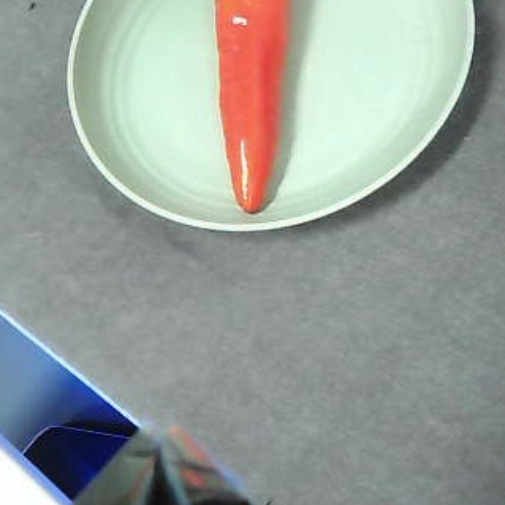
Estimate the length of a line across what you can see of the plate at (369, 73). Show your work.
True size ≈ 19.3 cm
Edge pixels: (67, 81), (464, 81)
Size in the image = 464 - 67 = 397 px
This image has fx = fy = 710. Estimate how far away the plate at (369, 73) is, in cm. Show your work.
Distance from the camera = focal length * true size / size in the image = 710 * 19.3 / 397 = 34.5 cm
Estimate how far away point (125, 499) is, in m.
0.101
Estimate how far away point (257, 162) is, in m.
0.339
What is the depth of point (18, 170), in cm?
39.8
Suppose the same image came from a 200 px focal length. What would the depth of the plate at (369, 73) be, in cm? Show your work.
Distance from the camera = focal length * true size / size in the image = 200 * 19.3 / 397 = 9.7 cm
